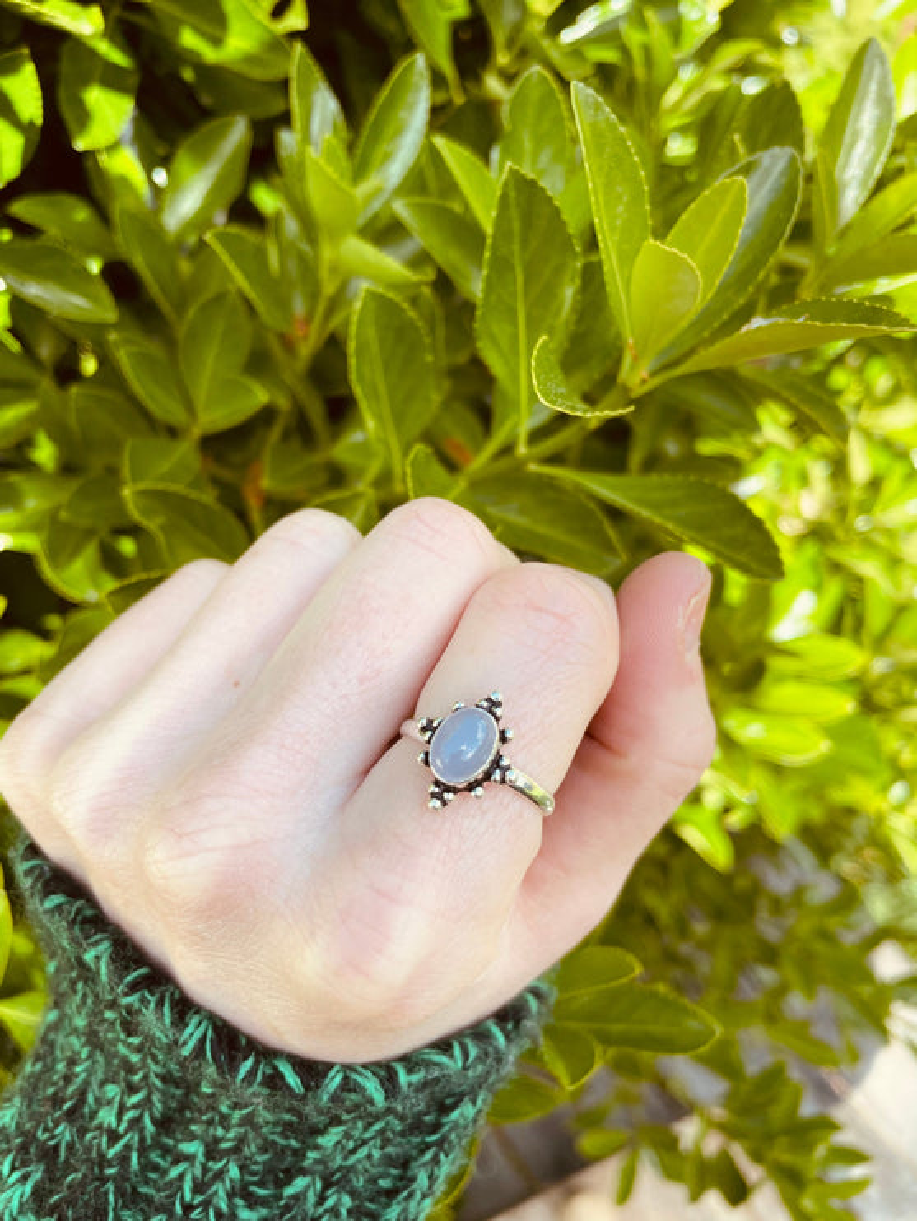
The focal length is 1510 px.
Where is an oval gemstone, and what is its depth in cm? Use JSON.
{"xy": [463, 746], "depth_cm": 16.3}
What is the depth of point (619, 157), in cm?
16.4
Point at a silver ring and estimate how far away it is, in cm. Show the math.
Pixel: (471, 754)
Edge pixels: (405, 721), (553, 803)
Size in the image = sqrt((553 - 405)**2 + (803 - 721)**2) = 169 px
Actual size ~ 1.9 cm
Depth = focal length * actual size / size in the image = 1510 * 1.9 / 169 = 17.0 cm
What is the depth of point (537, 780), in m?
0.171
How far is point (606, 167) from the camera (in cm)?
16.3
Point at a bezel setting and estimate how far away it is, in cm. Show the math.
Pixel: (479, 777)
Edge pixels: (435, 808), (499, 693)
Size in the image = sqrt((499 - 435)**2 + (808 - 693)**2) = 132 px
Actual size ~ 1.5 cm
Depth = focal length * actual size / size in the image = 1510 * 1.5 / 132 = 17.2 cm
